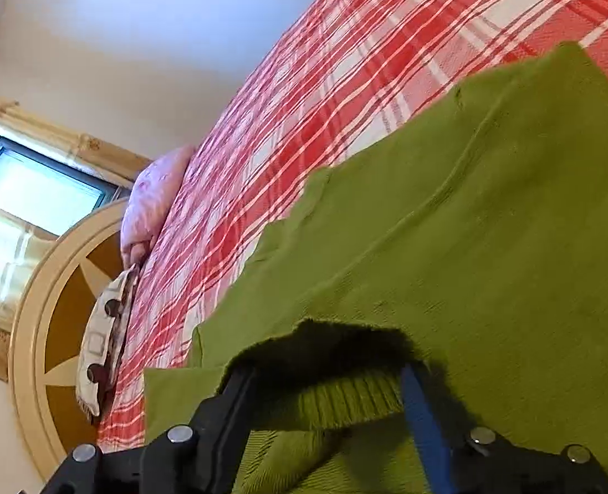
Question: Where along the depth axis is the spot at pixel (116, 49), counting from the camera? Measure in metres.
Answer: Roughly 1.713 m.

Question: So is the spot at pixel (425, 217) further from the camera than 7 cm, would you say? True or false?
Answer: True

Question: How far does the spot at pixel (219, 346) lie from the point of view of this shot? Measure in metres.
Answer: That's 0.292 m.

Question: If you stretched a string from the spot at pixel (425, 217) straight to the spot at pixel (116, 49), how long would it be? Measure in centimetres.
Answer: Best guess: 241.7 cm.

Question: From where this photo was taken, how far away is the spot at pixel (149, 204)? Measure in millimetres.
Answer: 1336 mm.

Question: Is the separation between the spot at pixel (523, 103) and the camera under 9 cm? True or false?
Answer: False

